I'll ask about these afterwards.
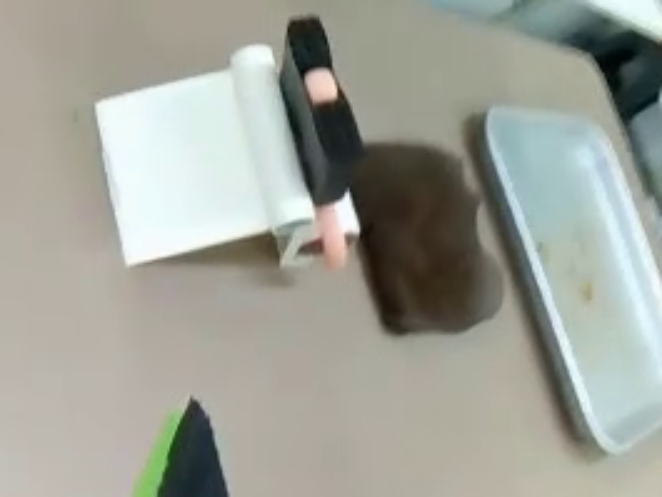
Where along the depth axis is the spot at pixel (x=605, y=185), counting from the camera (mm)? 1061 millimetres
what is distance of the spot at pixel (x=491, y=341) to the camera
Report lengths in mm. 767 millimetres
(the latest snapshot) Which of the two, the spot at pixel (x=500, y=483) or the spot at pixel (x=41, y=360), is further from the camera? the spot at pixel (x=500, y=483)
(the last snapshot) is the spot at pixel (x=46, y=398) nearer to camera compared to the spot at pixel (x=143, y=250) yes
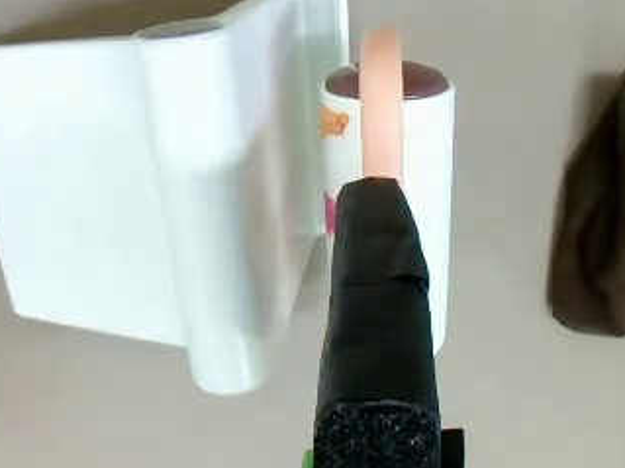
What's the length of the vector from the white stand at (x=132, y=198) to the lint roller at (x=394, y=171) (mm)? 83 millimetres
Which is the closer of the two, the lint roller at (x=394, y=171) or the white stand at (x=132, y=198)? the lint roller
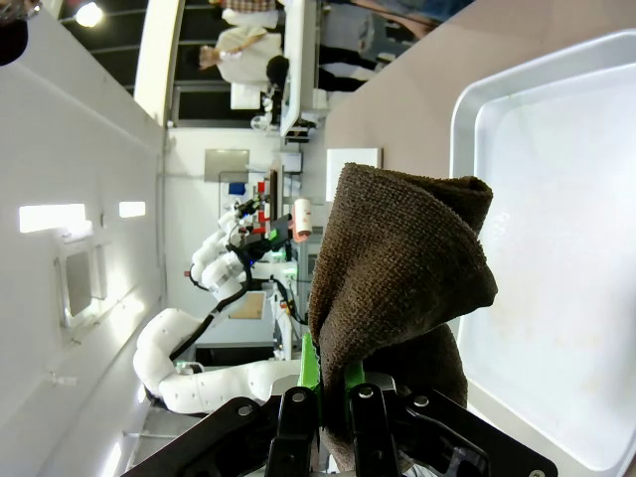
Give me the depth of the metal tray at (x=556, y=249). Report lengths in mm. 275 millimetres
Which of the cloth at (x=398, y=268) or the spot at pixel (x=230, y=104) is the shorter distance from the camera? the cloth at (x=398, y=268)
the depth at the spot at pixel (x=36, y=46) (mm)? 1660 millimetres
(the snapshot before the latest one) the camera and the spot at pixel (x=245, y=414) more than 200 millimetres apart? yes
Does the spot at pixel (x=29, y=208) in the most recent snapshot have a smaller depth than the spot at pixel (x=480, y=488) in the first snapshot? no
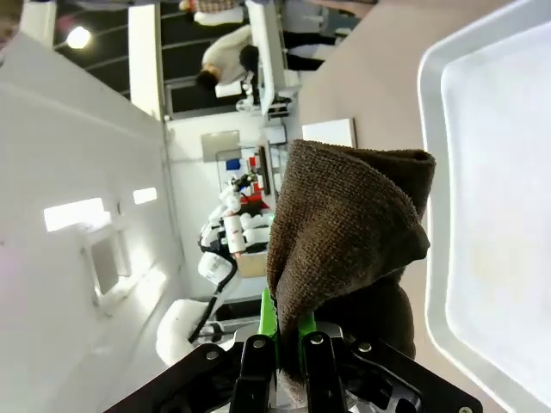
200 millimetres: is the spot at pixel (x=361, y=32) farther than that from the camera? yes
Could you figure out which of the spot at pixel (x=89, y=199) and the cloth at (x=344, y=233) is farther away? the spot at pixel (x=89, y=199)
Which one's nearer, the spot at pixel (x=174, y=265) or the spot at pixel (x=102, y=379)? the spot at pixel (x=102, y=379)
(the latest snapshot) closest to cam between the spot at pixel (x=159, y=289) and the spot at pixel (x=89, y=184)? the spot at pixel (x=89, y=184)
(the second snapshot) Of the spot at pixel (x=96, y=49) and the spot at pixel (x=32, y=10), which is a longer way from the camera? the spot at pixel (x=32, y=10)
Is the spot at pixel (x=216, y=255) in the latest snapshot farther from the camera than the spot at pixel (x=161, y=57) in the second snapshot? yes
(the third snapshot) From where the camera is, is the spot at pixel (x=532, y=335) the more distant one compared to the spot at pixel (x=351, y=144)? no
